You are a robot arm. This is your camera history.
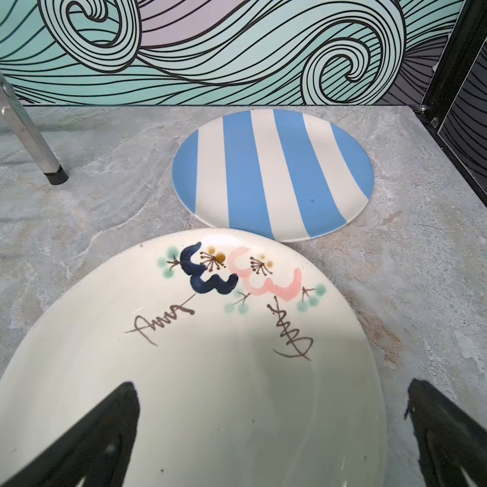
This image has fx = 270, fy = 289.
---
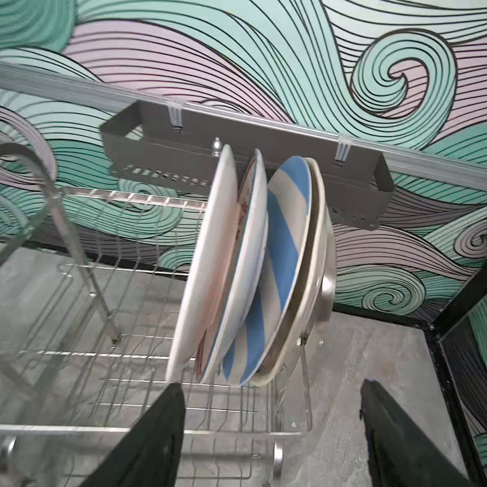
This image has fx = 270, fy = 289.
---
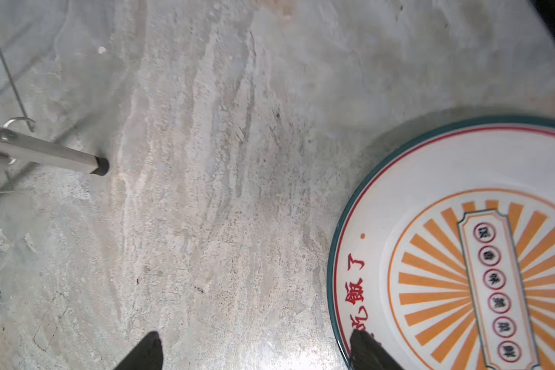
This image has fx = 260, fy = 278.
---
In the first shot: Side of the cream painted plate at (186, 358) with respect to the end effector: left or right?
left

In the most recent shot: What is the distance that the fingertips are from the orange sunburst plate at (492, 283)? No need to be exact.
roughly 17cm

